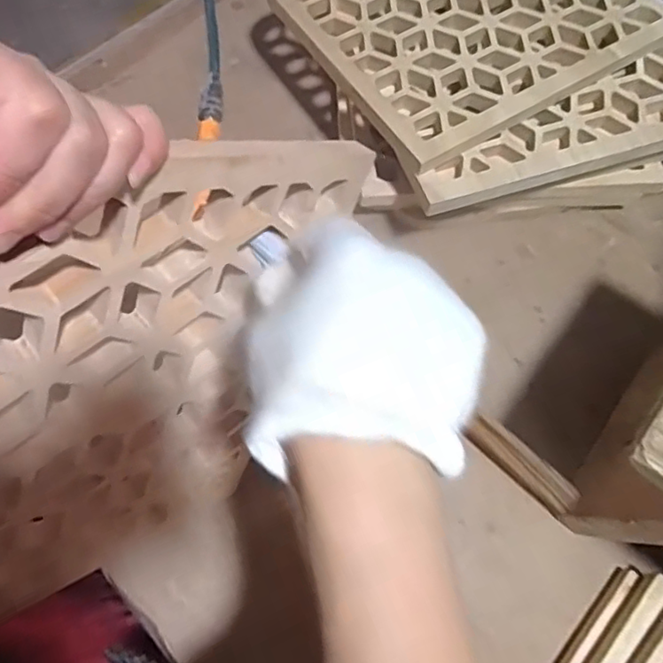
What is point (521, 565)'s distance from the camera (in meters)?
0.503

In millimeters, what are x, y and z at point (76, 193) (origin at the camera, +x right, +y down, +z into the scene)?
(-87, -47, 190)

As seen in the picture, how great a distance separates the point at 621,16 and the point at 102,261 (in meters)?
0.568

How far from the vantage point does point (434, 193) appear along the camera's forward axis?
505 millimetres

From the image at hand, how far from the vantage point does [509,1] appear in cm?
58.0

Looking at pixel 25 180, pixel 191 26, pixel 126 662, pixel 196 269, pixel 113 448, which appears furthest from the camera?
pixel 191 26

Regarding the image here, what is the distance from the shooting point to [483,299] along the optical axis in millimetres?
582

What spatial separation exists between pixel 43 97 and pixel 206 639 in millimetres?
433

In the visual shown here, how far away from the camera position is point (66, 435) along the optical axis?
0.293 m

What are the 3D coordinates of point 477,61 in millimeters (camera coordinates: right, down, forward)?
(134, -251, 540)

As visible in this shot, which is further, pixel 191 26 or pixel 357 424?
pixel 191 26

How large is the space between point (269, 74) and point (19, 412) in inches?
22.56

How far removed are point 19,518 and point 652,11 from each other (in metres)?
0.676

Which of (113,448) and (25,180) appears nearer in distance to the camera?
(25,180)

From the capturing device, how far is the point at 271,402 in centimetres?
21.8

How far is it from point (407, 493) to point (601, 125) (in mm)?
463

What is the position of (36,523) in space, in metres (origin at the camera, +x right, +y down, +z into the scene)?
(-0.158, 0.102, 0.311)

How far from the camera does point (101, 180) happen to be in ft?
0.640

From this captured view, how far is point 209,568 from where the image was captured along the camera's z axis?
495 millimetres

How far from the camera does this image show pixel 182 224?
0.842 feet

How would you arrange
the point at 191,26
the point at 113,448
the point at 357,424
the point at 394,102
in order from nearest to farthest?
the point at 357,424, the point at 113,448, the point at 394,102, the point at 191,26

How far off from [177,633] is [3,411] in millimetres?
297

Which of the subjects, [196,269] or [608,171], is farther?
[608,171]
